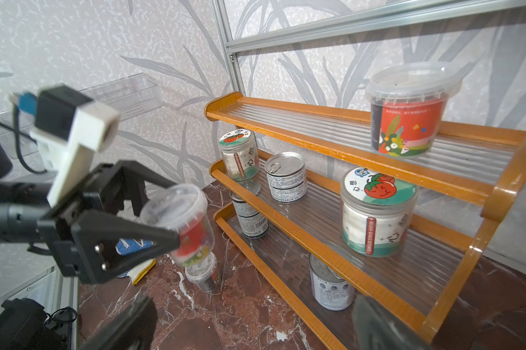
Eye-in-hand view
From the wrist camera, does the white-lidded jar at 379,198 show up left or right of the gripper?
right
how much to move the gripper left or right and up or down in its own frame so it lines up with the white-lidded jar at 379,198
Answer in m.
right by 0.143 m and down by 0.033 m
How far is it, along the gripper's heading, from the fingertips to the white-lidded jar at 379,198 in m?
around 0.148 m
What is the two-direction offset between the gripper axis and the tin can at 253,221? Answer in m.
left by 0.005 m and down by 0.208 m
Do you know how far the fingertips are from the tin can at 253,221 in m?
around 0.405 m
